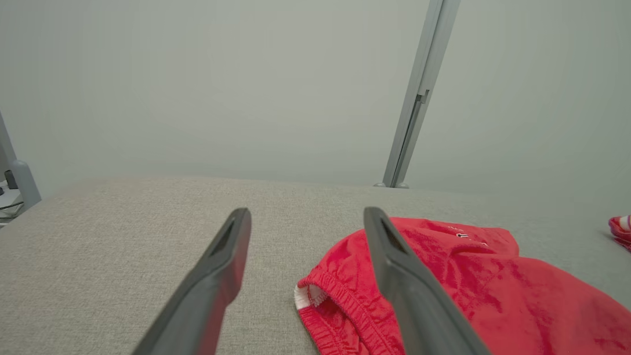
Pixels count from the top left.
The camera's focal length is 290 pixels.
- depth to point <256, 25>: 61 cm.
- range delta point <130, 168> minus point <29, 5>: 19 cm.
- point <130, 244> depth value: 31 cm.
